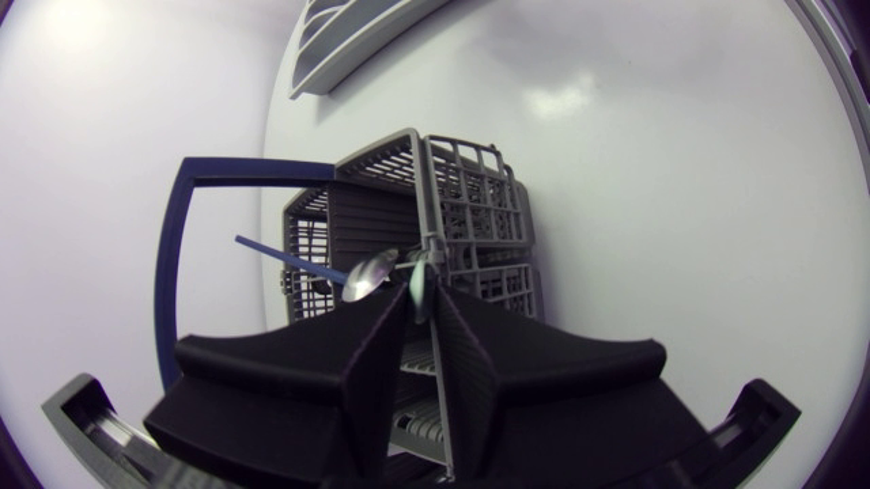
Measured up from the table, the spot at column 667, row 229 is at 0.0 centimetres.
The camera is 20.9 centimetres above the table.
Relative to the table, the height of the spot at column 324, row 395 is 18.9 centimetres.
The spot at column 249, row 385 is 19.8 centimetres above the table.
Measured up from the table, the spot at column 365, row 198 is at 9.3 centimetres.
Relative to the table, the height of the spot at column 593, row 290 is 0.0 centimetres.
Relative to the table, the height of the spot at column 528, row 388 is 17.0 centimetres.
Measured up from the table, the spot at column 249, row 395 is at 19.8 centimetres.
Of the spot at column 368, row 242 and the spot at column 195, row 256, the spot at column 195, row 256 is higher.
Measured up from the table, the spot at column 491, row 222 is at 7.2 centimetres.
